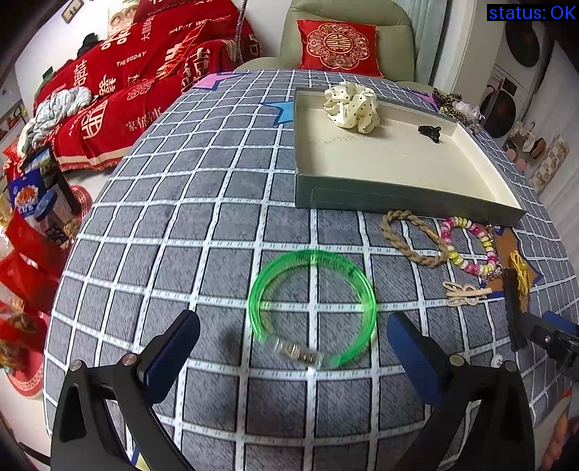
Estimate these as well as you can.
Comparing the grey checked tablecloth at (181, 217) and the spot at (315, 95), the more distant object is the spot at (315, 95).
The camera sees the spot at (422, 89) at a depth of 27.8 inches.
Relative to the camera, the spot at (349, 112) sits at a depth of 9.0 inches.
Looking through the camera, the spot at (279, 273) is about 5.8 inches away.
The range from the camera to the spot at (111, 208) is 6.9 inches.
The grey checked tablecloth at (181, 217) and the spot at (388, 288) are 6.7 inches apart.
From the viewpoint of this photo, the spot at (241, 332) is 5.0 inches away.
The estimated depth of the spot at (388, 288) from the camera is 5.7 inches.
